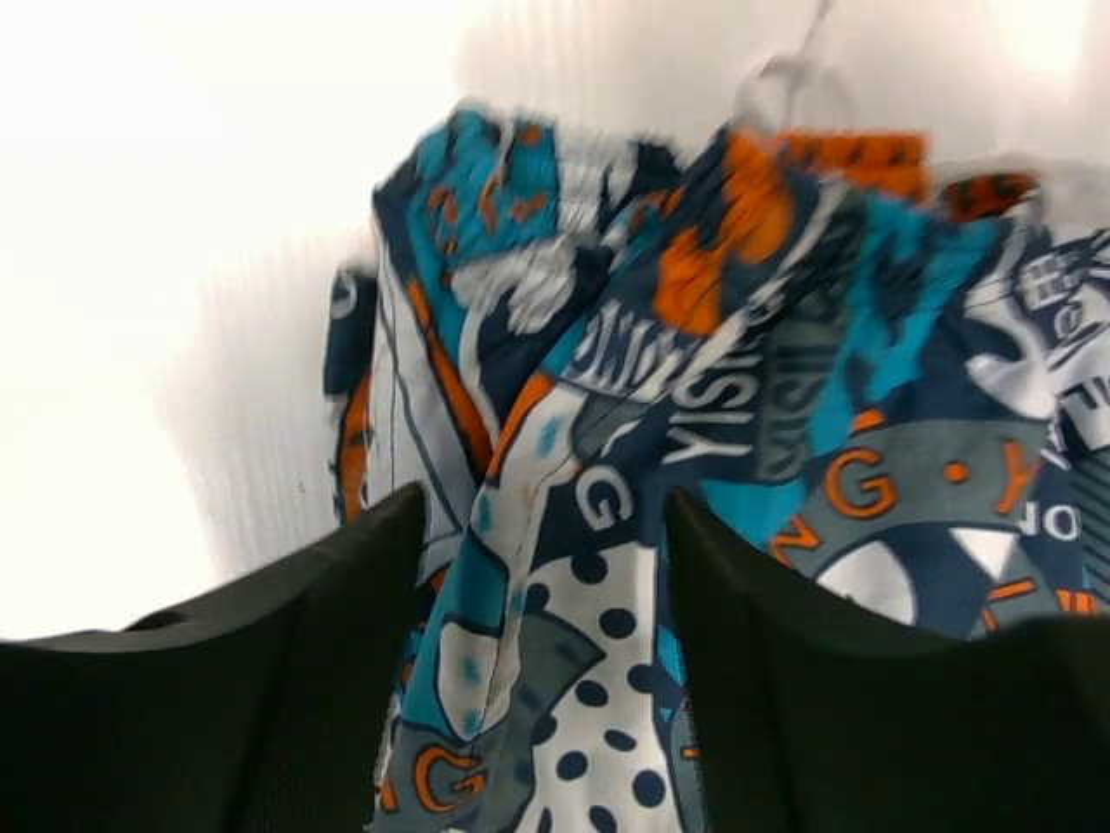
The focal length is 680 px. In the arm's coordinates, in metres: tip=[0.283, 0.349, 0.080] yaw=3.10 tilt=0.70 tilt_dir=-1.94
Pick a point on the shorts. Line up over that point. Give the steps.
Shorts: pixel (590, 573)
Spot straight below the gripper: (543, 498)
Gap right in the picture ≈ 0.018 m
Gap up in the picture ≈ -0.029 m
Picture right, in the arm's axes = (cos(yaw), sin(yaw)) = (cos(3.10), sin(3.10)) = (-0.999, 0.042)
Picture up, in the arm's axes = (-sin(yaw), cos(yaw)) = (-0.042, -0.999)
Move = gap right · picture right + gap up · picture up = 0.018 · (-0.999, 0.042) + (-0.029) · (-0.042, -0.999) = (-0.017, 0.030) m
New position = tip + move = (0.283, 0.349) + (-0.017, 0.030) = (0.266, 0.379) m
Length of the move = √((-0.017)² + 0.030²) = 0.034 m
Already lined up (within 0.02 m)? 0.034 ≥ 0.02, so no
